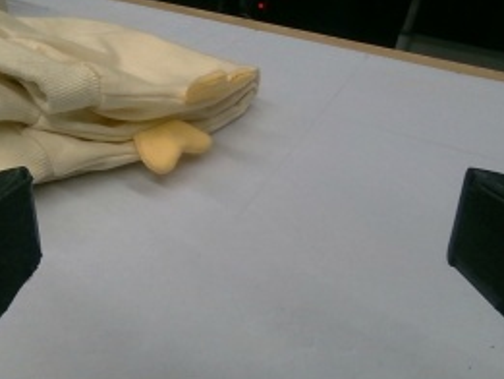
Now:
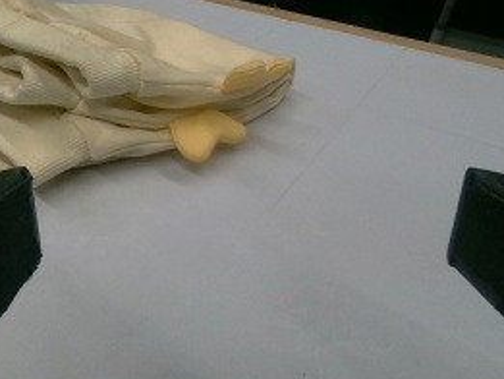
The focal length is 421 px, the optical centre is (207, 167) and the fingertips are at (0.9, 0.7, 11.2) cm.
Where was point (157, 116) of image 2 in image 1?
[121, 129]
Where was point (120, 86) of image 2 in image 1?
[81, 99]
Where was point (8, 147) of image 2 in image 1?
out of view
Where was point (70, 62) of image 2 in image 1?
[28, 77]
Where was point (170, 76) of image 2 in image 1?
[132, 88]
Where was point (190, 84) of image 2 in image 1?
[152, 95]
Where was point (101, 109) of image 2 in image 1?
[63, 123]
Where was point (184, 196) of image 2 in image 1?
[150, 208]
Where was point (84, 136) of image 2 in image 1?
[45, 151]
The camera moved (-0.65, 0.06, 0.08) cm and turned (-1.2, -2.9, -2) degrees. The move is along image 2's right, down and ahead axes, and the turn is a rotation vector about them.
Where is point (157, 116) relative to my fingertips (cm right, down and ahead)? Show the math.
In image 1: (121, 129)
Lens distortion: small
Without the rotation = (121, 129) rotated by (1.2, 2.9, 2) degrees = (144, 118)
Disparity in x = 144 − 157 = -13 px
Pixels from centre = 144 − 207 = -63 px
Depth = (focal length × move right − pixels from centre × move ahead) / disparity = (421 × (-0.65) − (-63) × 0.08) / (-13) = (-273.65 − (-5.04)) / (-13) = -268.61 / (-13) = 20.7 cm
Right of the camera = (x − centre x) × depth / focal length = (157 − 207) × 20.7 / 421 = -2.5 cm
Down from the camera = (y − centre y) × depth / focal length = (116 − 167) × 20.7 / 421 = -2.5 cm
From the fingertips = (right, down, depth) − fingertips = (-2.5, -2.5, 20.7) − (0.9, 0.7, 11.2) = (-3.4, -3.2, 9.5) cm
Would closing now pinch that exact spot? no
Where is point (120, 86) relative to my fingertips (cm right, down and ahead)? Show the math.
In image 1: (81, 99)
Lens distortion: small
Without the rotation = (81, 99) rotated by (1.2, 2.9, 2) degrees = (106, 87)
Disparity in x = 106 − 120 = -14 px
Pixels from centre = 106 − 207 = -101 px
Depth = (focal length × move right − pixels from centre × move ahead) / disparity = (421 × (-0.65) − (-101) × 0.08) / (-14) = (-273.65 − (-8.08)) / (-14) = -265.57 / (-14) = 19.0 cm
Right of the camera = (x − centre x) × depth / focal length = (120 − 207) × 19.0 / 421 = -3.9 cm
Down from the camera = (y − centre y) × depth / focal length = (86 − 167) × 19.0 / 421 = -3.7 cm
From the fingertips = (right, down, depth) − fingertips = (-3.9, -3.7, 19.0) − (0.9, 0.7, 11.2) = (-4.8, -4.4, 7.8) cm
Would closing now pinch that exact spot? no
